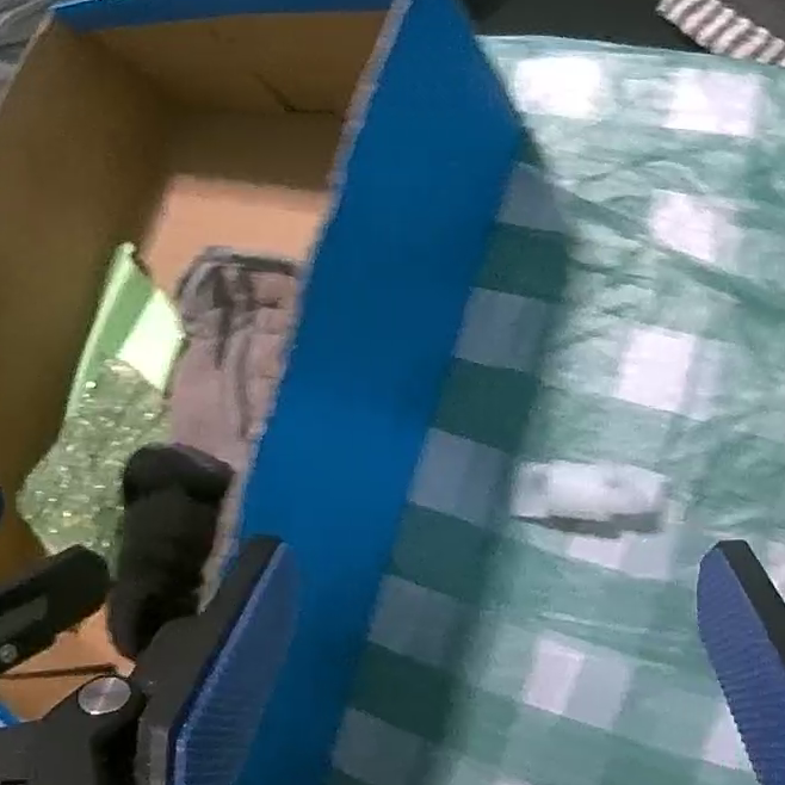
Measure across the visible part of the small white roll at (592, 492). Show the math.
Real size ≈ 5.7 cm
Endpoints: (514, 488), (664, 497)
Size in the image = sqrt((664 - 514)^2 + (497 - 488)^2) = 150 px
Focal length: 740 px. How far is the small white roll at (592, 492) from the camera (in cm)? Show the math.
Depth = focal length * real size / size in the image = 740 * 5.7 / 150 = 28.1 cm
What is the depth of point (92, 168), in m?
0.355
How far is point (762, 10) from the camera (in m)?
0.523
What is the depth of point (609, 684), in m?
0.251
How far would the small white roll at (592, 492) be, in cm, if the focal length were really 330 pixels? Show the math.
Depth = focal length * real size / size in the image = 330 * 5.7 / 150 = 12.5 cm
